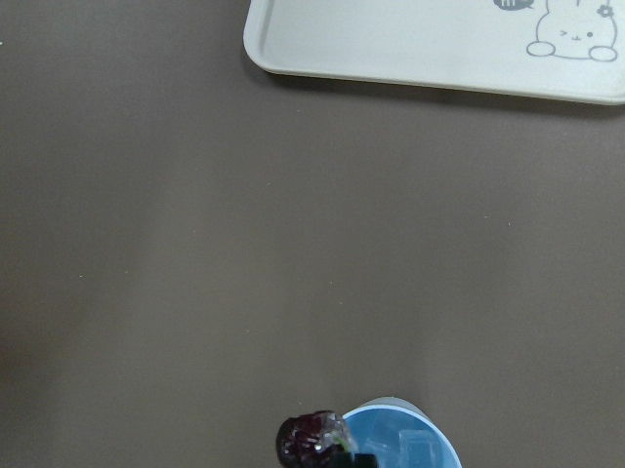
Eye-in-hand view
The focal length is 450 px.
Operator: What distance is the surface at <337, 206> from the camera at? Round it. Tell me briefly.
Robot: The depth is 34 cm.
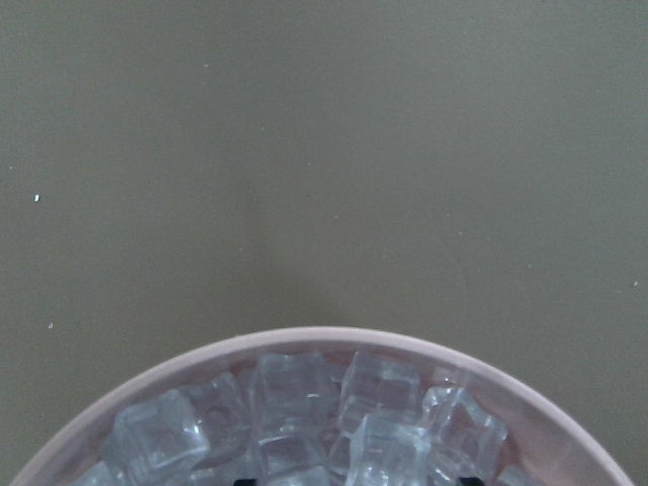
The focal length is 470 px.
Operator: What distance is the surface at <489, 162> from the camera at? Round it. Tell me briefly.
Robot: The depth is 23 cm.
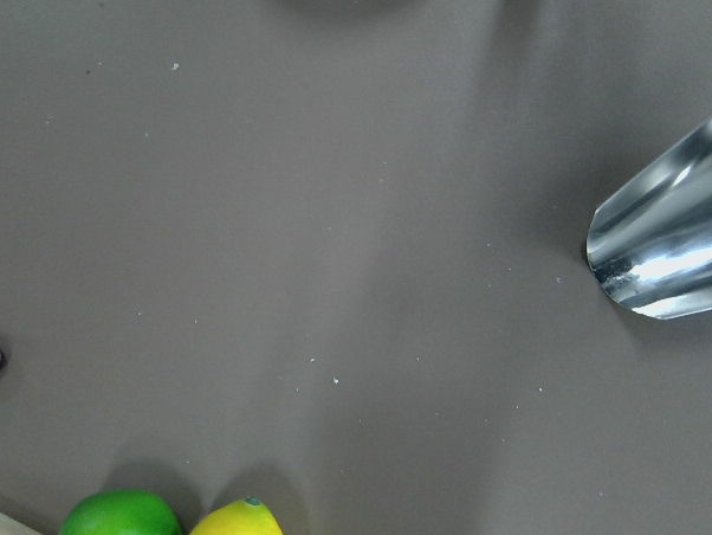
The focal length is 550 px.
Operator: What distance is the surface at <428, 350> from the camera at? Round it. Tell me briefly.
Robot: The depth is 33 cm.
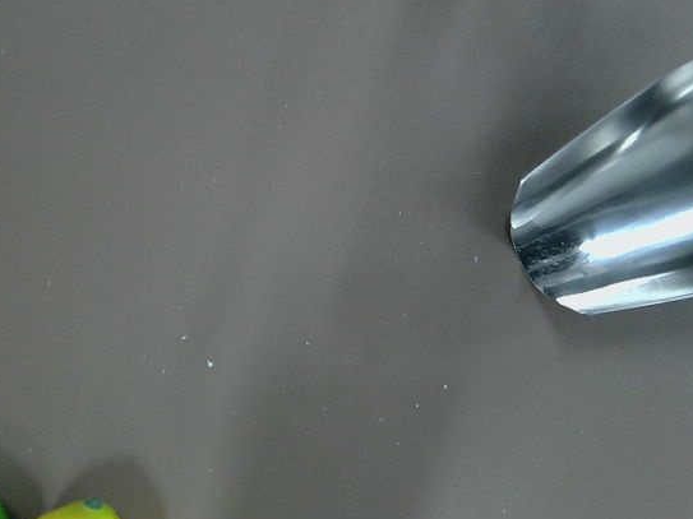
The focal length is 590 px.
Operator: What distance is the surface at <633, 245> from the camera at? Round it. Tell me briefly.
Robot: The depth is 26 cm.
